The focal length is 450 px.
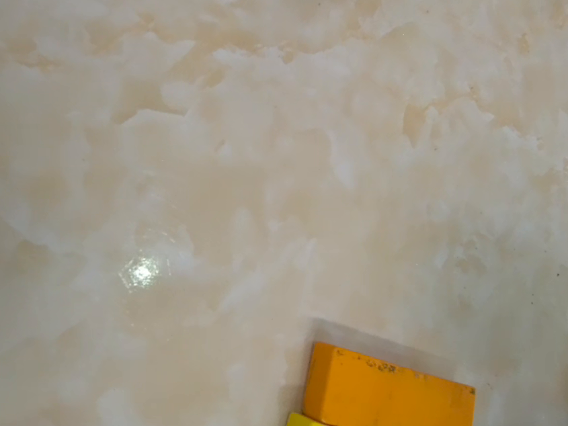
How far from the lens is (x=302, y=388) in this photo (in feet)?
0.605

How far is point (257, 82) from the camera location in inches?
7.52

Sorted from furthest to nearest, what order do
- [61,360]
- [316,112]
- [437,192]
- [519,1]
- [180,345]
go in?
1. [519,1]
2. [437,192]
3. [316,112]
4. [180,345]
5. [61,360]

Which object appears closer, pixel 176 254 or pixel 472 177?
pixel 176 254

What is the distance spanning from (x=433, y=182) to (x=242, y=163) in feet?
0.358

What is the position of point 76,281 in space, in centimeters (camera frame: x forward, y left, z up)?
(14.2, 7.0, -2.2)

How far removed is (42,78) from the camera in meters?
0.144

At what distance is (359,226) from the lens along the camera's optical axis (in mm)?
212

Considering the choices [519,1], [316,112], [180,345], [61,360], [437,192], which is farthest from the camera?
[519,1]

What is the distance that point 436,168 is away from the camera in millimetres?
245

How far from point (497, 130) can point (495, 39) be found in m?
0.051

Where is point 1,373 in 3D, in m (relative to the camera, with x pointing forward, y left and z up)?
(0.126, 0.087, -0.046)

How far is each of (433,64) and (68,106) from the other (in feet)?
0.613

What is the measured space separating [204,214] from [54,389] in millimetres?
77

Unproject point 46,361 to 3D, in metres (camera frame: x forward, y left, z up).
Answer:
(0.134, 0.076, -0.045)

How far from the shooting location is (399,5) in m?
0.245

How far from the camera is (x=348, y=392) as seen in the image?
0.179 metres

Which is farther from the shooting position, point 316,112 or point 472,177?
point 472,177

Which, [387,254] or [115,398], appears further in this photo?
[387,254]

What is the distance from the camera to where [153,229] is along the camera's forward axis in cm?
15.9

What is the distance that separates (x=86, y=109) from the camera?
0.495 ft

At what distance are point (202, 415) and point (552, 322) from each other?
0.223 m

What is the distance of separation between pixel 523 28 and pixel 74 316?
0.301 m
